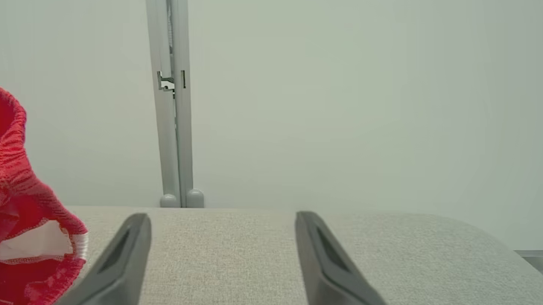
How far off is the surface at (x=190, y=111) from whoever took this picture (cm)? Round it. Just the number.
73
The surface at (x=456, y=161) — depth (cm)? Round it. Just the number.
84
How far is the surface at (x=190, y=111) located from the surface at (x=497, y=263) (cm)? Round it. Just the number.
55
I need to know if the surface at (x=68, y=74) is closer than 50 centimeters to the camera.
no
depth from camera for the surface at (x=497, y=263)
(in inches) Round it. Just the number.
16
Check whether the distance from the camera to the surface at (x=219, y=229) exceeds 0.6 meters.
no
